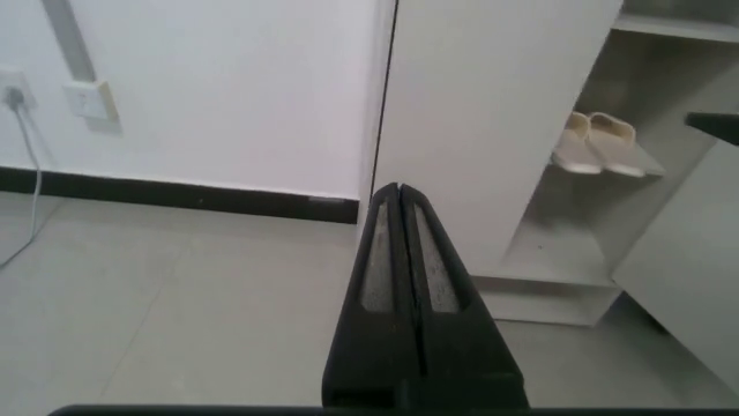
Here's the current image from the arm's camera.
- I wonder if pixel (x=708, y=215) is further away from the camera than pixel (x=625, y=236). (Y/N)
- N
- What's the camera's distance to pixel (x=627, y=62)?
- I'd say 724mm.
- Estimate the distance from the camera to pixel (x=588, y=111).
- I'd say 790mm.
- Please report the distance between the lens and pixel (x=129, y=313).
- Looks like 738mm.
- Give me the depth of pixel (x=222, y=46).
- Maybe 740mm.
- Straight-line distance, pixel (x=627, y=62) to pixel (x=625, y=236)?
- That's roughly 340mm.
- How far from the camera would you say pixel (x=226, y=62) is?
- Pixel (x=226, y=62) sits about 757mm away.
- Now find how far pixel (x=708, y=215) is from pixel (x=129, y=313).
- 1036mm or so.
